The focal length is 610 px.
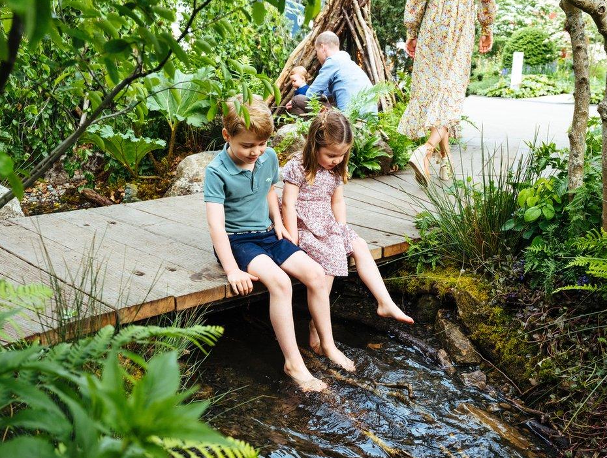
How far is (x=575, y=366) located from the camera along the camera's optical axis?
291 cm

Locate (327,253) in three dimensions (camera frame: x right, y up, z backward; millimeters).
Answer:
(141, -139, -3523)

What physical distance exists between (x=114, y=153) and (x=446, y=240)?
11.0 ft

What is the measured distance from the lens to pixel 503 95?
55.6ft

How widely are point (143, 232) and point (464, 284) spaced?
207cm

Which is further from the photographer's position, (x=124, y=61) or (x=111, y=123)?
(x=111, y=123)

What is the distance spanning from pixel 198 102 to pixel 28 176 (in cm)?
484

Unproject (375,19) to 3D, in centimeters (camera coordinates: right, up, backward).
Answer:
(126, 367, -1067)

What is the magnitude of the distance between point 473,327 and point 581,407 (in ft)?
2.85

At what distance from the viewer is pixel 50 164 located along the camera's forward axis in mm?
1621

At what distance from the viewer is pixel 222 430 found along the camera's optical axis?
2.58 metres

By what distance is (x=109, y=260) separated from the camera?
348 cm

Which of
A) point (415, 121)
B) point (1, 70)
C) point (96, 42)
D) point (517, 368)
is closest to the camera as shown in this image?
point (1, 70)

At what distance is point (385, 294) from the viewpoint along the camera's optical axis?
3.56m

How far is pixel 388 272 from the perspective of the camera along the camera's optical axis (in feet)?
13.8

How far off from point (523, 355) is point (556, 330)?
22cm

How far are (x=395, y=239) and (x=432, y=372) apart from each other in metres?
1.06

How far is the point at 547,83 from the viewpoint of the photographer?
58.2 ft

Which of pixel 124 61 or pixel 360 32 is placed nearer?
pixel 124 61

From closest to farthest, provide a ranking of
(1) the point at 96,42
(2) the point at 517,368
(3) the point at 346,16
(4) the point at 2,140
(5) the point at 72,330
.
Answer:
1. (1) the point at 96,42
2. (5) the point at 72,330
3. (2) the point at 517,368
4. (4) the point at 2,140
5. (3) the point at 346,16

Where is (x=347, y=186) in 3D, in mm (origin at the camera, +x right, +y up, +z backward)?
(407, 392, -5633)

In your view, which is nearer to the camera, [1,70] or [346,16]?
[1,70]

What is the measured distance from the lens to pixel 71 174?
5645 millimetres
